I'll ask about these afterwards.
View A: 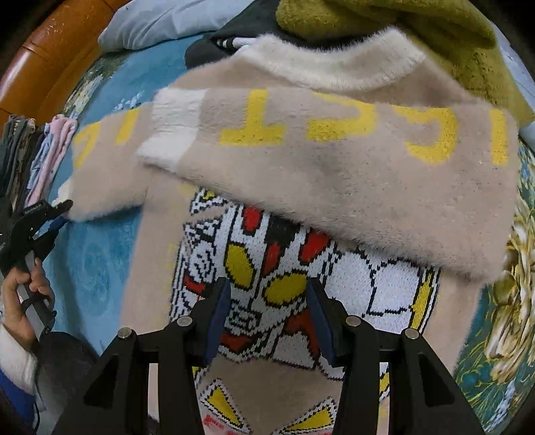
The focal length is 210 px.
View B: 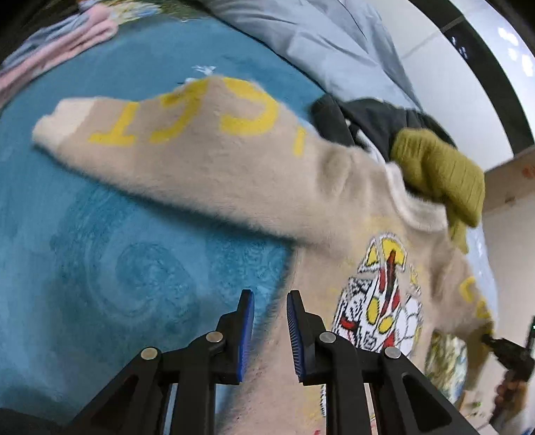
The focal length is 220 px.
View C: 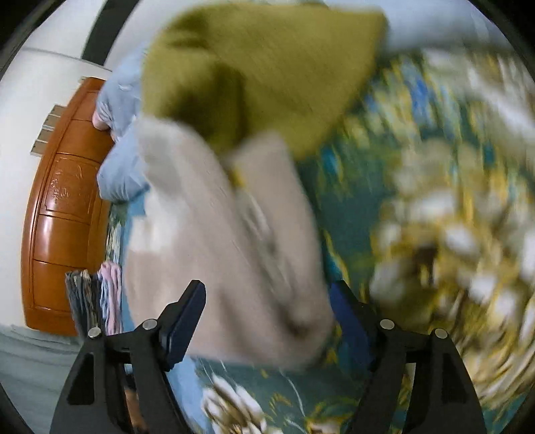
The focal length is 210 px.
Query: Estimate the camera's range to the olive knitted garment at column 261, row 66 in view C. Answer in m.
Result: 0.144 meters
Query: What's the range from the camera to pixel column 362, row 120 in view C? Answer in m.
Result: 0.154 meters
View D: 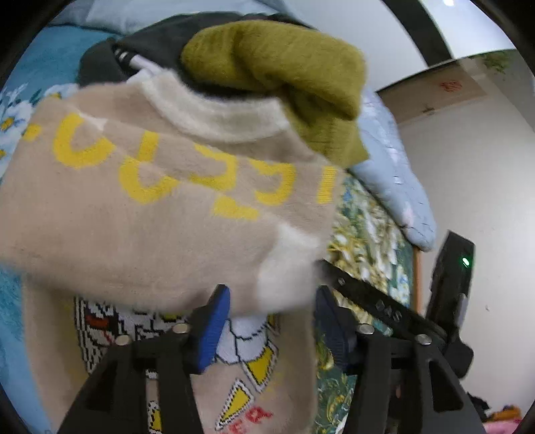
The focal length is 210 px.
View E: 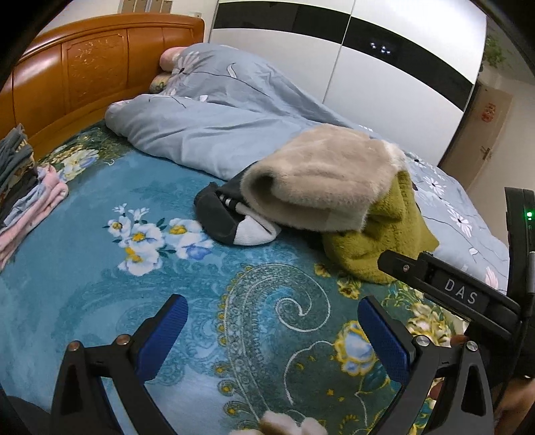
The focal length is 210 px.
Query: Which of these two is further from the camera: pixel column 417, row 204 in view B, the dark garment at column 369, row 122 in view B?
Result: The dark garment at column 369, row 122 in view B
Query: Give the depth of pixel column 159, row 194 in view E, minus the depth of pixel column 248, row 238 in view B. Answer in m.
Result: 0.189 meters
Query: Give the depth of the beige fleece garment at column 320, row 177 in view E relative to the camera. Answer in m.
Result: 0.274 meters
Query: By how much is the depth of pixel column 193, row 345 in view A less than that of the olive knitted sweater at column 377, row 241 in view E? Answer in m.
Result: 0.231 meters
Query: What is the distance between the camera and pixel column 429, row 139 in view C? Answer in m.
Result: 0.115 meters
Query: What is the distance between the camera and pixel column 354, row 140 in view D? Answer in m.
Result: 0.336 meters
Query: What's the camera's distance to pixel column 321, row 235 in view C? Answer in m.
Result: 0.166 meters
